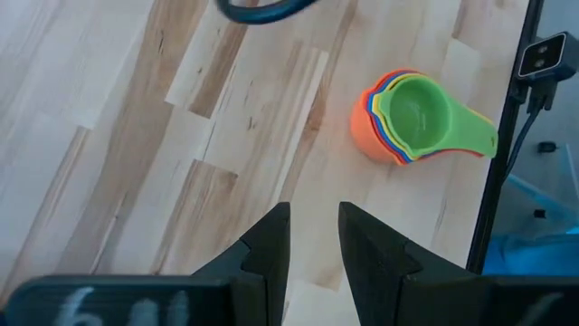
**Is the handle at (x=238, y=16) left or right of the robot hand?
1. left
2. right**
1

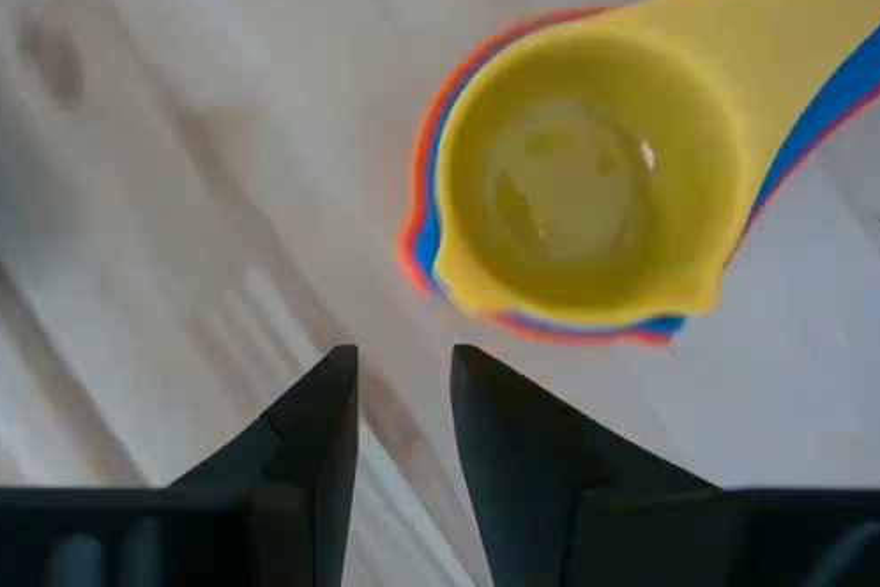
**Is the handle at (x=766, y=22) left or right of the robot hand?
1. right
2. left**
1

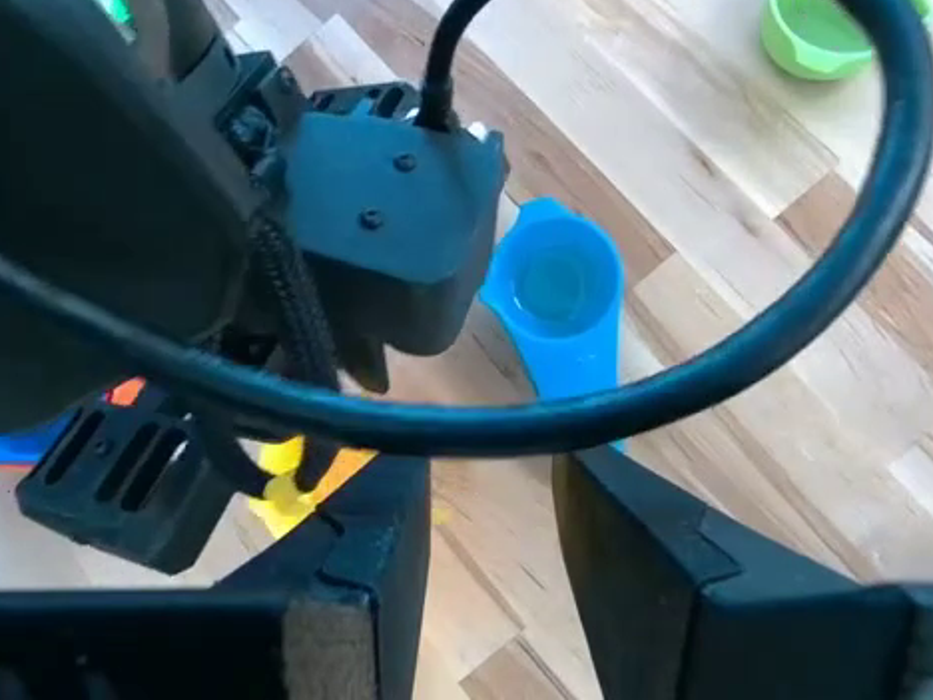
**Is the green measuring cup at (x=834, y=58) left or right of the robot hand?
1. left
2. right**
2

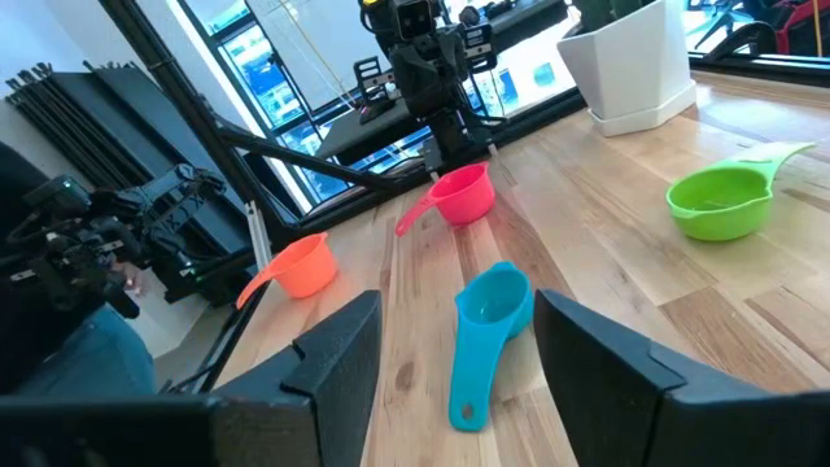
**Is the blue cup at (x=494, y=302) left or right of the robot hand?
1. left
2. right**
2

